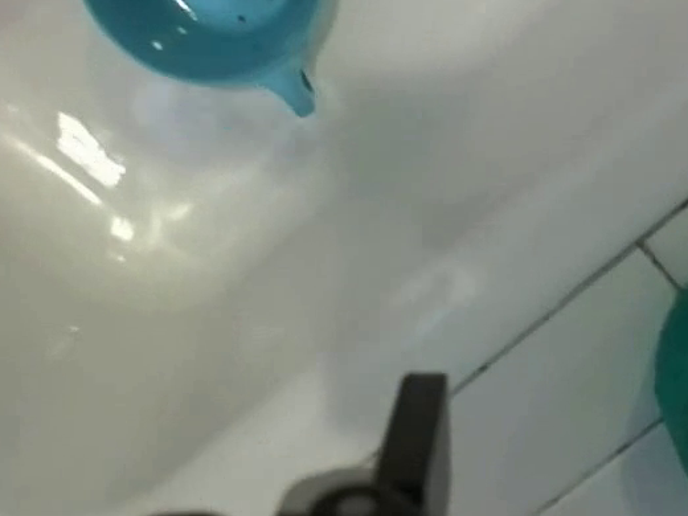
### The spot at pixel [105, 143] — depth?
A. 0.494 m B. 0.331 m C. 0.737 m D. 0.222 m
A

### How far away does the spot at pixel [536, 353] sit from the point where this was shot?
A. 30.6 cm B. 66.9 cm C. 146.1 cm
A

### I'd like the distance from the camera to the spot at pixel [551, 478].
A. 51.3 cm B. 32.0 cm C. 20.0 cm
B

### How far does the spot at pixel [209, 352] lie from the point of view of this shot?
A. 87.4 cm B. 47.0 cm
B

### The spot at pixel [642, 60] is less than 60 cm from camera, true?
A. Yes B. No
A

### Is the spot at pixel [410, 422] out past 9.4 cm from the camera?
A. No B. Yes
B

